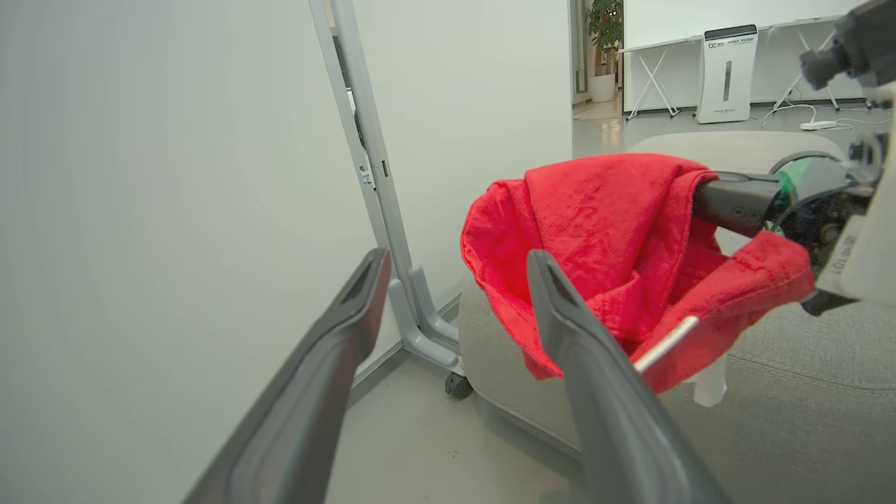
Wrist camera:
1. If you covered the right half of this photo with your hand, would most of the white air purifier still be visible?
no
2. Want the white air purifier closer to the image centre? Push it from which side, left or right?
right
